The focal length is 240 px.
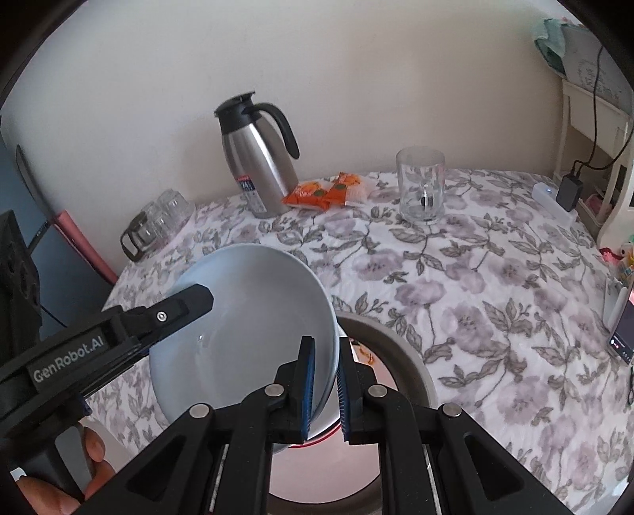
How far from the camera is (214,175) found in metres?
0.63

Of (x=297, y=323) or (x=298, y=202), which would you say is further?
(x=298, y=202)

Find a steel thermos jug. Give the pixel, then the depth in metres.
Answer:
(258, 166), 0.433 metres

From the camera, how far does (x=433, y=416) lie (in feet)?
0.21

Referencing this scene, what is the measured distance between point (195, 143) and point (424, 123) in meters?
0.60

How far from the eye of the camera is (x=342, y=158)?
1.786 feet

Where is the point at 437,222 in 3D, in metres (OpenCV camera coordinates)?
(0.201, -0.098, 0.380)

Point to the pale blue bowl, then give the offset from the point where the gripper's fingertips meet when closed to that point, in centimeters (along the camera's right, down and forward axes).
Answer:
(254,317), offset (-4.4, -1.2, 2.2)

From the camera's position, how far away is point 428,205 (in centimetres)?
35.4

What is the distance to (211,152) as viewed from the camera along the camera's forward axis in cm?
56.9

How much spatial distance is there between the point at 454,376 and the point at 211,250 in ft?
1.72

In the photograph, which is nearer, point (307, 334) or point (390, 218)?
point (307, 334)

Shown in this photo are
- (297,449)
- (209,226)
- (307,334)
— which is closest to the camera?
(307,334)

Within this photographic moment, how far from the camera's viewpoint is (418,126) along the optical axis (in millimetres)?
443

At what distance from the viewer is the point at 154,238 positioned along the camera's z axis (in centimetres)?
61.4

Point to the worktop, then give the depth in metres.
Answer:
(495, 277), 0.286 metres

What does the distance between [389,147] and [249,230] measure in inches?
15.04

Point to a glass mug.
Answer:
(422,186)

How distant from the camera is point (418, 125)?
17.40 inches

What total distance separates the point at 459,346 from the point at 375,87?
1.694 ft

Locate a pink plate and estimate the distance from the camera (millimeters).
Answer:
[330,472], 171 millimeters

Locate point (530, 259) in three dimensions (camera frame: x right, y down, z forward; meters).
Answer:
(0.333, -0.032, 0.281)
